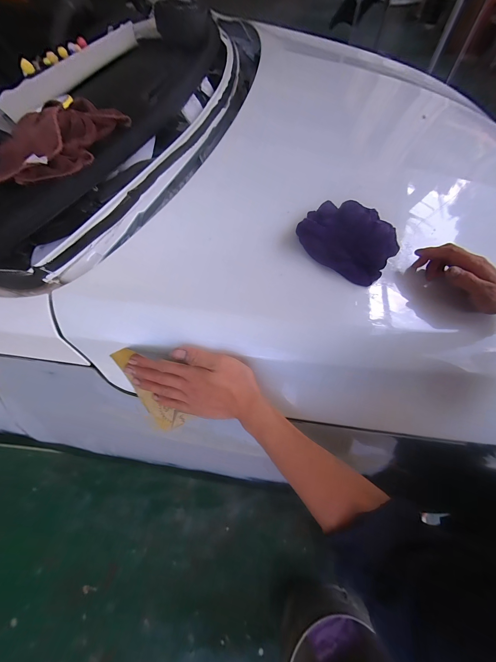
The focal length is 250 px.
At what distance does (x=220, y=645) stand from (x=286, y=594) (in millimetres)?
261

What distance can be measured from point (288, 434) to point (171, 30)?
106.1cm

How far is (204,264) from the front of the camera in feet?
1.340

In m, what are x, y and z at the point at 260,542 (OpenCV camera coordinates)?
(0.050, 0.843, 0.982)

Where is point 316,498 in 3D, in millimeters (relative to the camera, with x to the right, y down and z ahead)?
(74, 179, 263)

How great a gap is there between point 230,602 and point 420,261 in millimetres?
1239

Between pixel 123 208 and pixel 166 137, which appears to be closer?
pixel 123 208

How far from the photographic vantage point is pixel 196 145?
57.8 centimetres

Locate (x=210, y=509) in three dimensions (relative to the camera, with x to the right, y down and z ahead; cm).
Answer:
(-14.9, 71.5, 99.8)

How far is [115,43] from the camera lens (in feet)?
2.322

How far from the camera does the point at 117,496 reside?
1034mm

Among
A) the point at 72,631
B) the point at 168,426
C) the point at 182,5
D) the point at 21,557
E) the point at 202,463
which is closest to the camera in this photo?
the point at 168,426

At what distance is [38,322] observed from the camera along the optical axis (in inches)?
13.50

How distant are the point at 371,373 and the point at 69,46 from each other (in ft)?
3.619

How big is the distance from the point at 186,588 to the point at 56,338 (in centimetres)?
106.2

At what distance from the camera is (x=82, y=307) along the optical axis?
0.345 m

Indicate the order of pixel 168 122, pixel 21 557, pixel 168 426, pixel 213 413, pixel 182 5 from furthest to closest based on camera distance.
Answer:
pixel 21 557 → pixel 182 5 → pixel 168 122 → pixel 168 426 → pixel 213 413

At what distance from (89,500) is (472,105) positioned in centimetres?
200.0

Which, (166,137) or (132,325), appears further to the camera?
(166,137)

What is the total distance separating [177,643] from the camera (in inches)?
32.26

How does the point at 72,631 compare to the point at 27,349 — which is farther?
the point at 72,631

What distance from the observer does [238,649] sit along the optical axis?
0.819 metres

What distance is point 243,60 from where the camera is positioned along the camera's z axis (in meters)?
1.032
